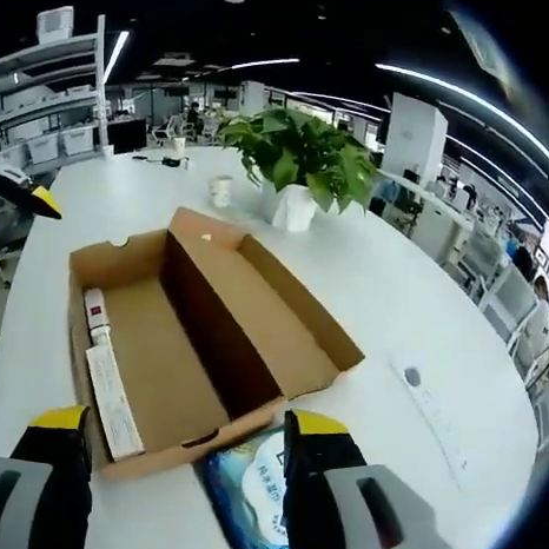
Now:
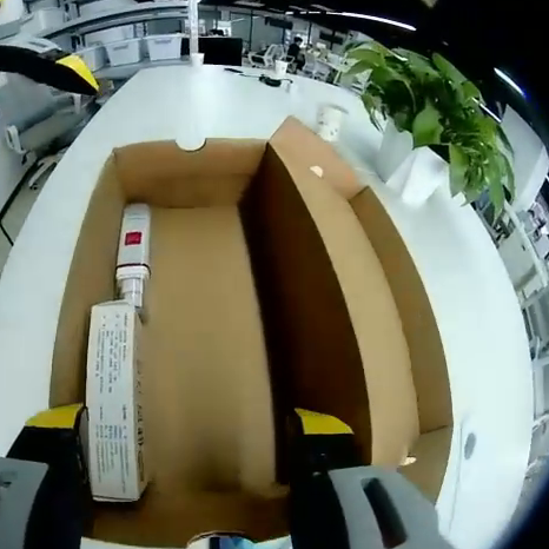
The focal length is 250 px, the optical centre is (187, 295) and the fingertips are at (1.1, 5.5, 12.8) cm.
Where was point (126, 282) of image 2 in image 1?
[99, 336]
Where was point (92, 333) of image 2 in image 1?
[90, 363]
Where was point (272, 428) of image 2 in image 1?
[217, 398]
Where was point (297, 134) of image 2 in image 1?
[187, 218]
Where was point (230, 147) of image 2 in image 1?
[145, 239]
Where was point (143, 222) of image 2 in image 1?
[99, 299]
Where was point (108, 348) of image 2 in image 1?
[102, 369]
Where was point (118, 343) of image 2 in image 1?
[107, 364]
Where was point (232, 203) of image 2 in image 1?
[154, 274]
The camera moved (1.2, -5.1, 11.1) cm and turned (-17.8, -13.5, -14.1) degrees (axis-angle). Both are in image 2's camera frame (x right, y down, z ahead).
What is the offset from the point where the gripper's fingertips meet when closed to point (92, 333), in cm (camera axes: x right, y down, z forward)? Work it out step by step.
In image 1: (90, 363)
Lens distortion: small
Corrected for the turn = (90, 363) rotated by (17.8, 13.5, 14.1) degrees = (151, 266)
Parallax in y = 266 - 333 = -67 px
Pixels from centre = 266 - 295 = -29 px
Depth = (focal length * move down - pixels from centre * move ahead) / parallax = (250 * (-5.1) - (-29) * 11.1) / (-67) = (-1275 - (-321.9)) / (-67) = -953.1 / (-67) = 14.2 cm
Right of the camera ≈ -5.8 cm
Down from the camera ≈ 2.4 cm
From the fingertips = (right, down, depth) - fingertips = (-5.8, 2.4, 14.2) - (1.1, 5.5, 12.8) = (-6.9, -3.1, 1.4) cm
If I closed now, would that point be between the fingertips? no
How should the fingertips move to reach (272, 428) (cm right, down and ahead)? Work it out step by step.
In image 1: (217, 398)
Lens distortion: too large to triangulate
Depth by eye ≈ 16.3 cm
Right of the camera ≈ 6.5 cm
Down from the camera ≈ 10.2 cm
From the fingertips = (right, down, depth) - fingertips = (6.5, 10.2, 16.3) - (1.1, 5.5, 12.8) = (5.4, 4.7, 3.5) cm
If I closed now, would that point be between the fingertips? no
